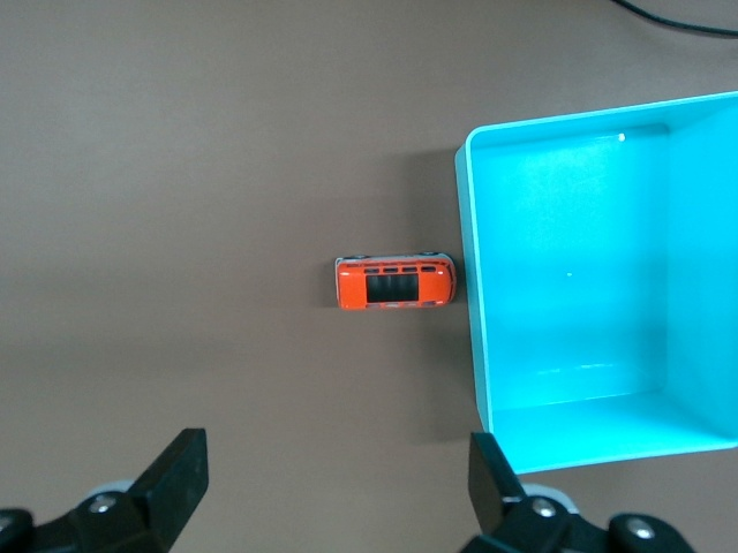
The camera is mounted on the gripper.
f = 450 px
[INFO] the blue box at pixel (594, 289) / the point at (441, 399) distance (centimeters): 21.0
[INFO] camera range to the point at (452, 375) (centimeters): 50.8
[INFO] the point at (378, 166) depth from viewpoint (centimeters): 45.8
